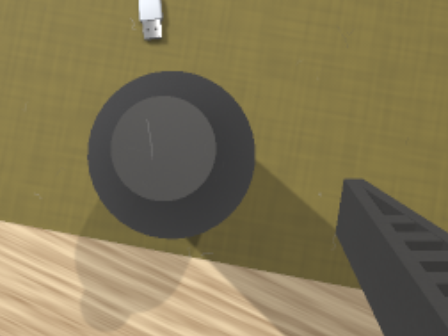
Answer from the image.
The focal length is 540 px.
Operator: Depth estimate for the bottle at (171, 155), please. [millimetres]
Robot: Close to 153 mm.
Operator: Now determine: point (153, 109) or point (363, 150), which is farther from the camera?
Robot: The more distant is point (363, 150).
Operator: Estimate the distance between the camera and the plug at (150, 15). [millimetres]
Robot: About 347 mm from the camera.
Operator: Estimate how far point (310, 38) lies from the plug at (150, 15) in the physical scene. [millimetres]
Robot: Somewhere around 107 mm.
